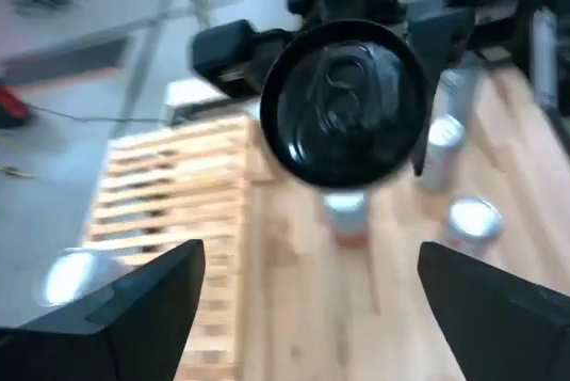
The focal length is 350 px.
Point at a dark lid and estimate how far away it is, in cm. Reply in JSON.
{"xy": [343, 96], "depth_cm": 11.2}
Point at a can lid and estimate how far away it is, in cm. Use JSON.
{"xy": [475, 219], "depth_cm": 40.5}
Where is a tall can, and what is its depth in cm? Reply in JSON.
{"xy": [345, 204], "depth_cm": 46.3}
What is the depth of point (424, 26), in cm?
16.9
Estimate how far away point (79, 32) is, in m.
3.166
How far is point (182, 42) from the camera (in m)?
2.629
